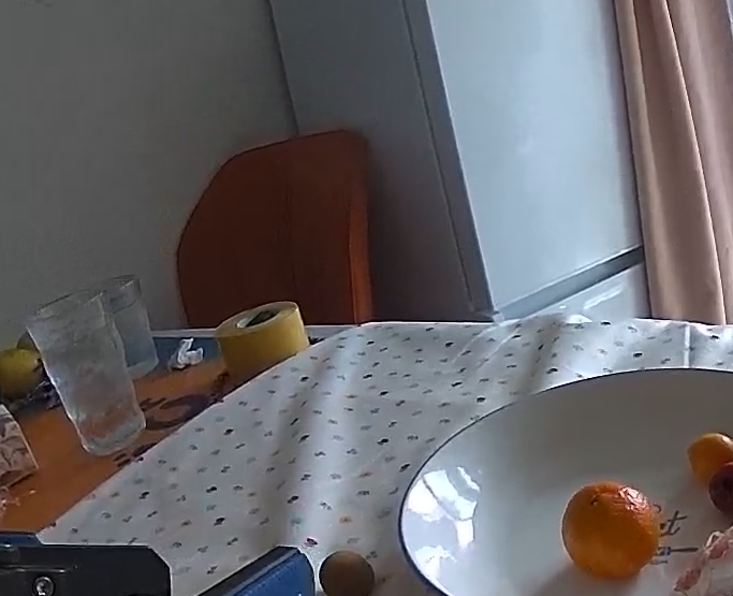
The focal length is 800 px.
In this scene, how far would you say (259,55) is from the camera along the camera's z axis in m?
1.519

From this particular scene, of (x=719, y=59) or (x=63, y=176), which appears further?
(x=63, y=176)

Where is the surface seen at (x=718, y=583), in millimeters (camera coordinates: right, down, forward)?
(129, 108, 266)

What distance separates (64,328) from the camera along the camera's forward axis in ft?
2.062

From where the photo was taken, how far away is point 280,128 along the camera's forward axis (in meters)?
1.561

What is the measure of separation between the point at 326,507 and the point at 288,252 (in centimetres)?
93.8

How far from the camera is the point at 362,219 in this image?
48.89 inches

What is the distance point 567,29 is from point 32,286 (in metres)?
1.014

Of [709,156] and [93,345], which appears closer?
[93,345]

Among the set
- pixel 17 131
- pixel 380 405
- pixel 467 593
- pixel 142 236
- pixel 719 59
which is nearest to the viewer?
pixel 467 593

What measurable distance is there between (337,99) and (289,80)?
199mm

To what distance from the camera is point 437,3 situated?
1.073 metres

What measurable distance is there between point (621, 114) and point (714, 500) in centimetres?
103.3

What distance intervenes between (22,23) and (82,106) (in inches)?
7.92

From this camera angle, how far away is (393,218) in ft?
4.310

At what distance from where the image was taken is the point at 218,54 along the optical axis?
1487 mm

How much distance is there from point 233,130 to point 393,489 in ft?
3.884

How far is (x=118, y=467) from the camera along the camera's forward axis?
2.029 feet

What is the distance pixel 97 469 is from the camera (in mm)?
625

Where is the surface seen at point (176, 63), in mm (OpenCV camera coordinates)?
(-376, -439, 1454)

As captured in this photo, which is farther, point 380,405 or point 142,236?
point 142,236

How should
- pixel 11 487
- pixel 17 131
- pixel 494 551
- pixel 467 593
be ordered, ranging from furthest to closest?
pixel 17 131 > pixel 11 487 > pixel 494 551 > pixel 467 593

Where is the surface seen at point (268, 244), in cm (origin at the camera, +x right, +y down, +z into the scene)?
(-17.2, -9.3, 139.0)
